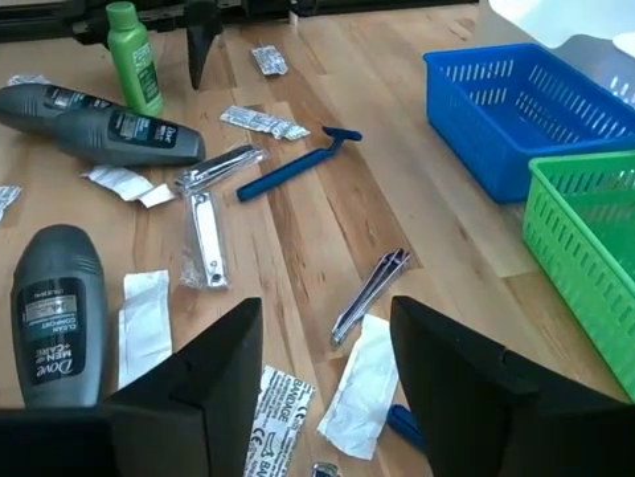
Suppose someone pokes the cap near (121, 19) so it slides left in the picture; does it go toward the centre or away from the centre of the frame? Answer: away from the centre
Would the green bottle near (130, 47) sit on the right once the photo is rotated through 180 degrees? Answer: yes
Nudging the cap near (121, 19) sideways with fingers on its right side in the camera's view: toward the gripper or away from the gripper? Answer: away from the gripper
